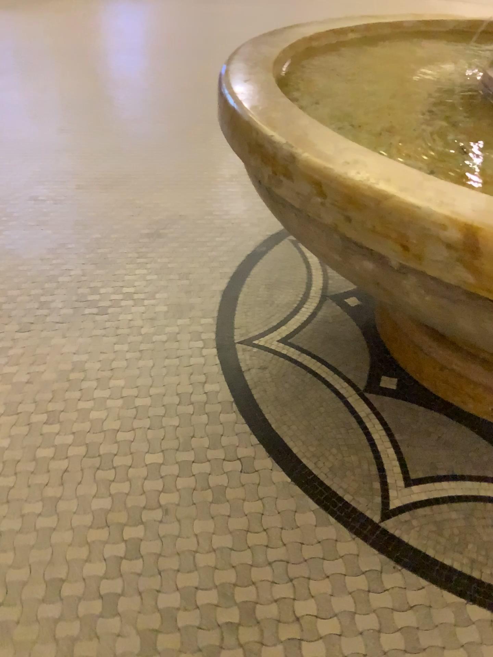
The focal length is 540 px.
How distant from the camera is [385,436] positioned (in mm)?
1470

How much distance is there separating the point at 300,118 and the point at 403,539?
3.11ft

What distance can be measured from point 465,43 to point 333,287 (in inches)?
40.6

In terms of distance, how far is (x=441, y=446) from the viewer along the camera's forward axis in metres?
1.45

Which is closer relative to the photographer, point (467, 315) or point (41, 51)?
point (467, 315)

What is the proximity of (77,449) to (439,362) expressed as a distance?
104 centimetres

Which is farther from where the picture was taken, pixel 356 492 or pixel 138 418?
pixel 138 418

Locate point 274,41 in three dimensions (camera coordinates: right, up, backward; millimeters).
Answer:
(86, 821, -1588)

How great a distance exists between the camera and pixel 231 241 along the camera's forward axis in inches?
88.7

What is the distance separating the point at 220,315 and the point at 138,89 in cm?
263

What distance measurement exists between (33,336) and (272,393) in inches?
31.1

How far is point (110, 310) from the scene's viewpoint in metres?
1.86

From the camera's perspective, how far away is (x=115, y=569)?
1.16 metres

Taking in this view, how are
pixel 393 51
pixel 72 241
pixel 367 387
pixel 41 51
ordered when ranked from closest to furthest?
pixel 367 387 → pixel 393 51 → pixel 72 241 → pixel 41 51

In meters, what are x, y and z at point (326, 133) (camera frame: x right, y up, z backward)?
(0.15, 0.35, -1.02)

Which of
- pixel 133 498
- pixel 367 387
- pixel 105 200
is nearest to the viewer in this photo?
pixel 133 498

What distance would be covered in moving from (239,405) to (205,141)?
205 centimetres

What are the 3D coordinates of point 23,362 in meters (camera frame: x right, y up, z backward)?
(-0.67, -0.12, -1.65)

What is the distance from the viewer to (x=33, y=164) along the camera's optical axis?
279 centimetres

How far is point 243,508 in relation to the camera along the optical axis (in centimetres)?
128

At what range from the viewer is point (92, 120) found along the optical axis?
10.9 ft

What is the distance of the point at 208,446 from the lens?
4.68ft

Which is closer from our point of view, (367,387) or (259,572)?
(259,572)
